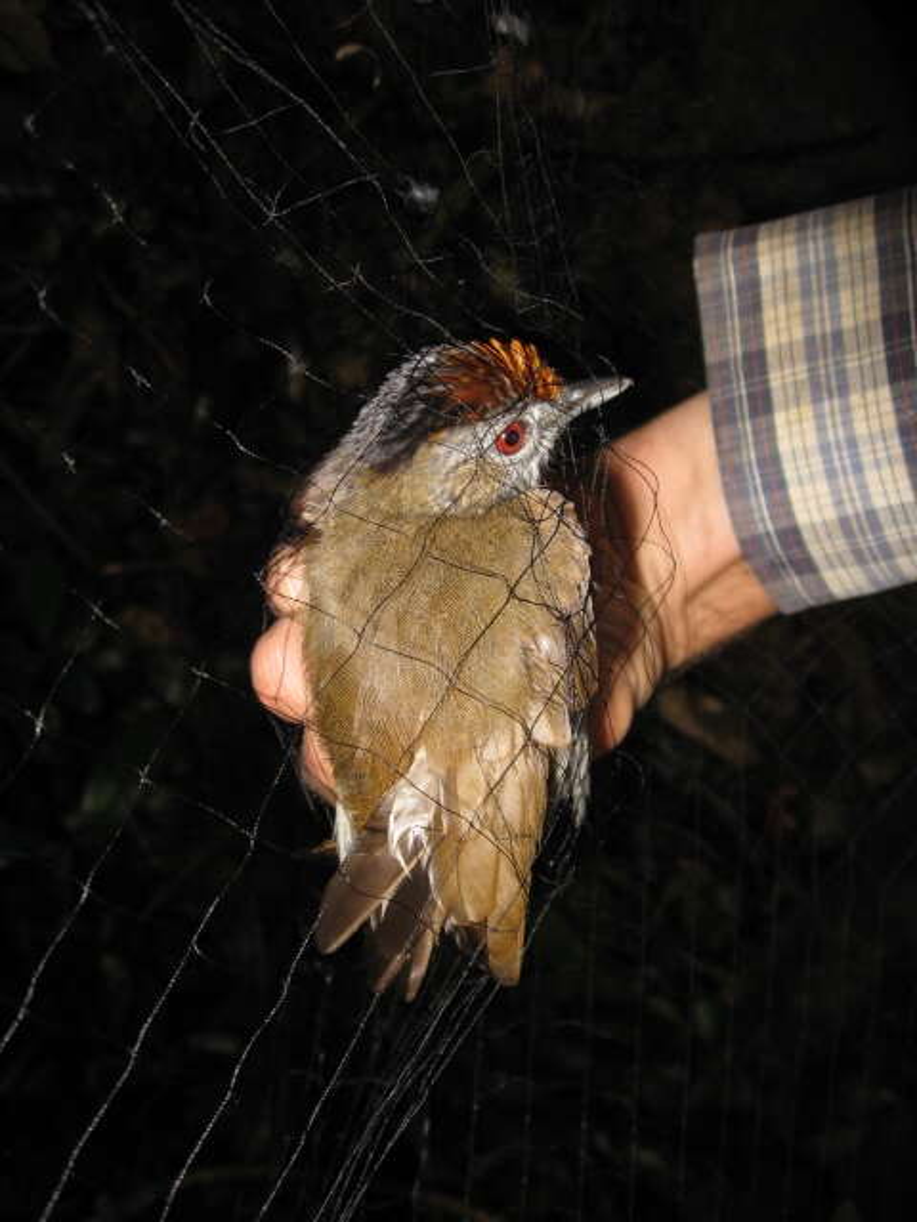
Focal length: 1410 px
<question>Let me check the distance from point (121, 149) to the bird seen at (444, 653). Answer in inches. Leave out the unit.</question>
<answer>5.3</answer>
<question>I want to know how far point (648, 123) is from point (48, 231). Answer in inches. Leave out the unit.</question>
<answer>6.6</answer>
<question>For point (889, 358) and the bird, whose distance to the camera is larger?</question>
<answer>point (889, 358)</answer>
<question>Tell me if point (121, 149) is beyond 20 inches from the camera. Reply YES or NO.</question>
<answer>NO</answer>
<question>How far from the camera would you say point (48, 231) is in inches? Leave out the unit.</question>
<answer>15.3</answer>
